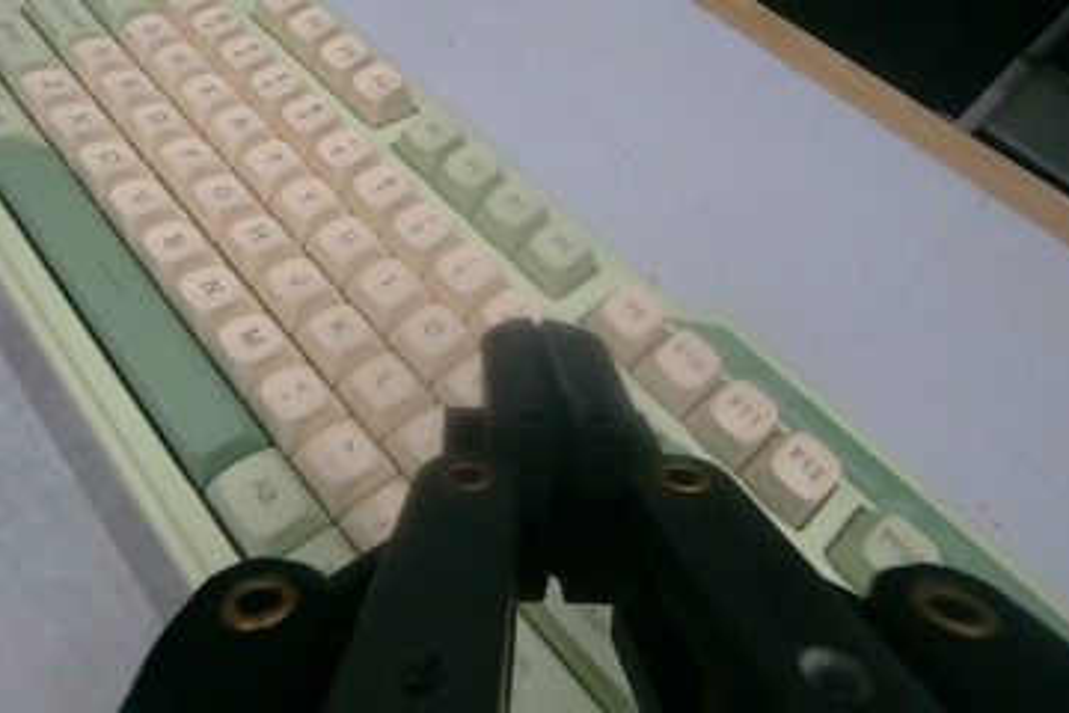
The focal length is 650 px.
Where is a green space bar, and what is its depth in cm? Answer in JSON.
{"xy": [209, 432], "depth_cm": 14.2}
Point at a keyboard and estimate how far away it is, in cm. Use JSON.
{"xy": [262, 236], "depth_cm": 17.4}
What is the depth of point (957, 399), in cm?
23.3
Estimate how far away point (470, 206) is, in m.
0.192
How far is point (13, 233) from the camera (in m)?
0.170
